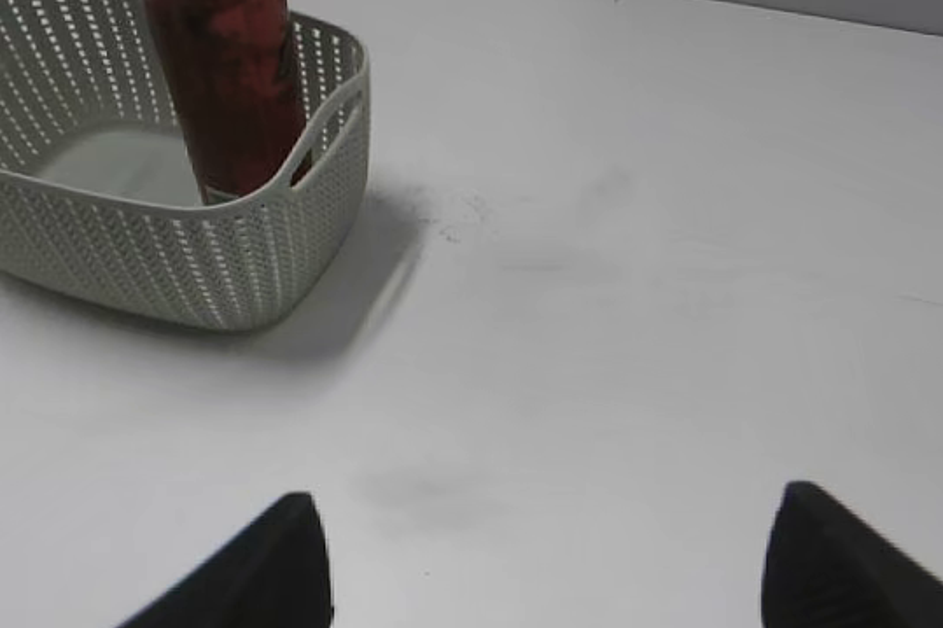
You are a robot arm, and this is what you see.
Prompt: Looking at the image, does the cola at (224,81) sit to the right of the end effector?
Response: no

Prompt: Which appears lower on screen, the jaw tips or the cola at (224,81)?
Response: The jaw tips are lower in the image.

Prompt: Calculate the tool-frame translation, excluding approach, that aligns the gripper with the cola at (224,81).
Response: It's 131 mm left and 38 mm up.

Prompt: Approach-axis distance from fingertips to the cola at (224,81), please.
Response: Something like 284 mm.

